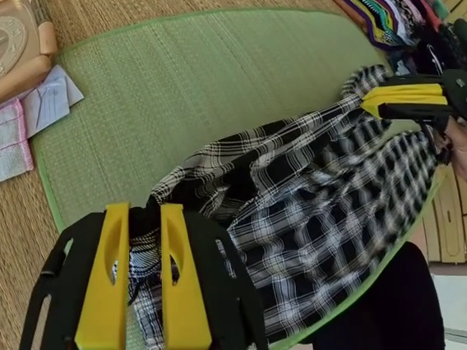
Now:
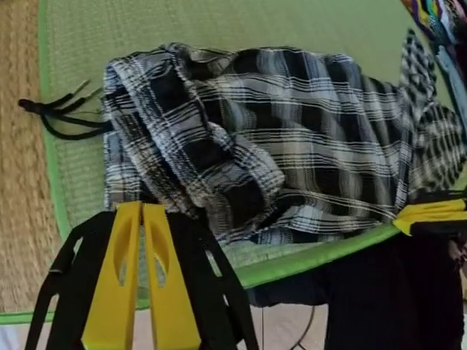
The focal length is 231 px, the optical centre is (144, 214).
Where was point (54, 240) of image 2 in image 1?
out of view
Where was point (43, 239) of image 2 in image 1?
out of view
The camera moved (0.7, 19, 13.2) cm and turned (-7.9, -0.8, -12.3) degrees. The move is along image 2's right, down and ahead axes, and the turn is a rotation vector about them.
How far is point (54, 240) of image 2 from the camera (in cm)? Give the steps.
Same point in image 1: out of view, so can't triangulate
Estimated depth ~ 24.3 cm
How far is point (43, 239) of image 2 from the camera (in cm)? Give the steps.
Same point in image 1: out of view, so can't triangulate
Estimated depth ~ 24.3 cm
